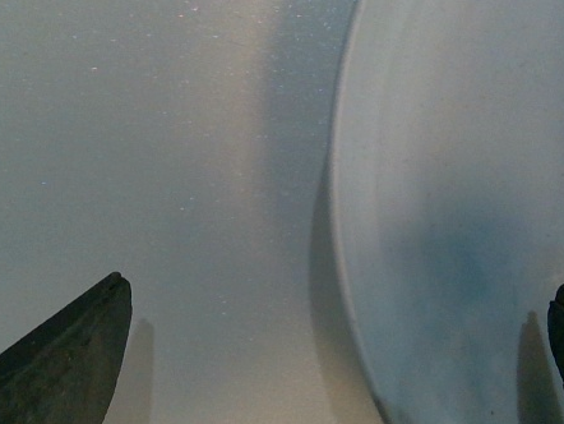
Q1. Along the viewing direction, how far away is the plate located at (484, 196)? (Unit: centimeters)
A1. Roughly 11.2 centimeters from the viewpoint.

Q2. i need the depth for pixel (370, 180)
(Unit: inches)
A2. Maybe 4.4 inches.

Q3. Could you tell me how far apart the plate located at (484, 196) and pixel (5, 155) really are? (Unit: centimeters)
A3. Straight line: 11.1 centimeters.

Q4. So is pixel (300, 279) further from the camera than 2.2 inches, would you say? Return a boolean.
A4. true

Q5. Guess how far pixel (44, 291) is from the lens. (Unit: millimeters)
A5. The depth is 120 millimeters.

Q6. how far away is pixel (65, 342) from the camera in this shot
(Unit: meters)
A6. About 0.078 meters.

